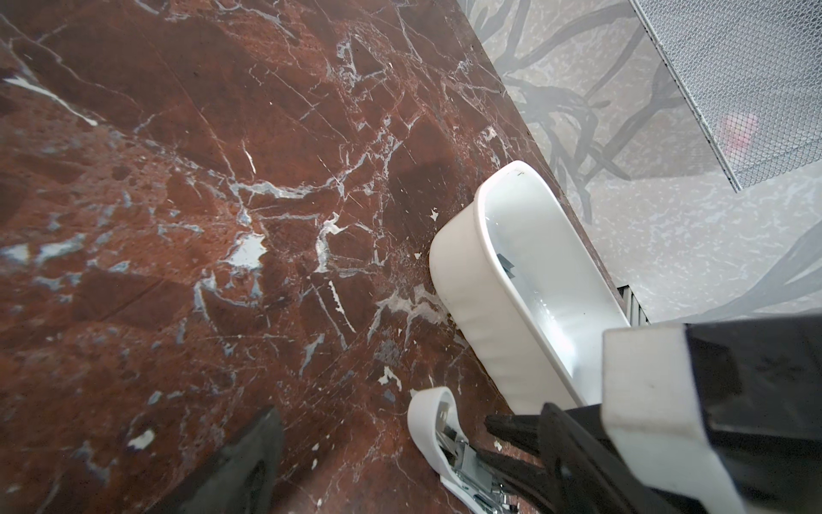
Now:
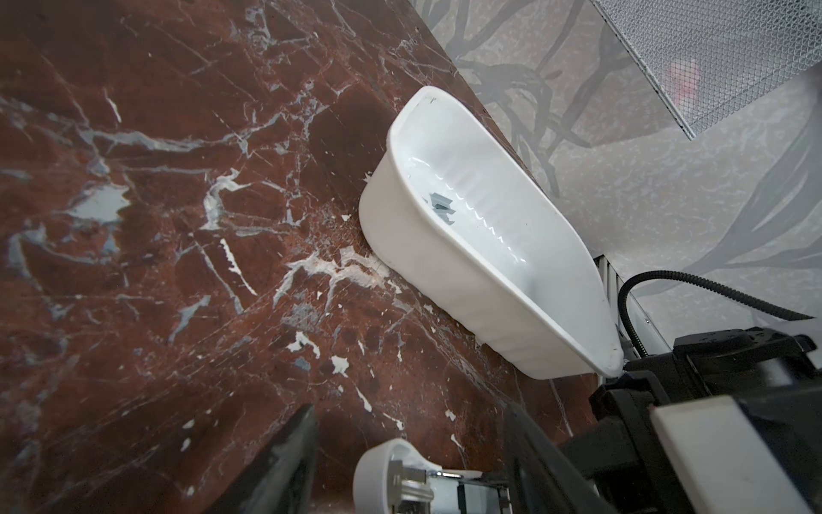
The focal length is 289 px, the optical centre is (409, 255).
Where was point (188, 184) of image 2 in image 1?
[304, 230]
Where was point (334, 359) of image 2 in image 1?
[412, 391]
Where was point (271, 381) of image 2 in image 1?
[368, 411]
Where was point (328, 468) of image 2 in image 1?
[409, 489]
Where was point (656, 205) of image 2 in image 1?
[689, 245]
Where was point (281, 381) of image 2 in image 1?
[375, 411]
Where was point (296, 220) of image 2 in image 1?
[381, 260]
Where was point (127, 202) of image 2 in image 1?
[264, 249]
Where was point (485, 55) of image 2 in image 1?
[534, 75]
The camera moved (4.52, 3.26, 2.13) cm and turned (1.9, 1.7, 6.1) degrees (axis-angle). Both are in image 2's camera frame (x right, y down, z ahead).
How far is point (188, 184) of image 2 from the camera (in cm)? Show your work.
In image 1: (304, 230)
Lens distortion: small
Corrected for the turn = (304, 230) rotated by (-1.9, -1.7, -6.1) degrees = (293, 251)
Shift in x = 293 − 188 = 105 px
Pixels from centre = 293 − 409 = -116 px
Depth = (focal length × move right − pixels from centre × move ahead) / shift = (289 × 4.52 − (-116) × 2.13) / 105 = (1306.28 − (-247.08)) / 105 = 1553.36 / 105 = 14.8 cm
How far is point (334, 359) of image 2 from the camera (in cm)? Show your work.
In image 1: (412, 391)
Lens distortion: small, but non-square pixels can throw off triangulation
Depth by eye ≈ 15.5 cm
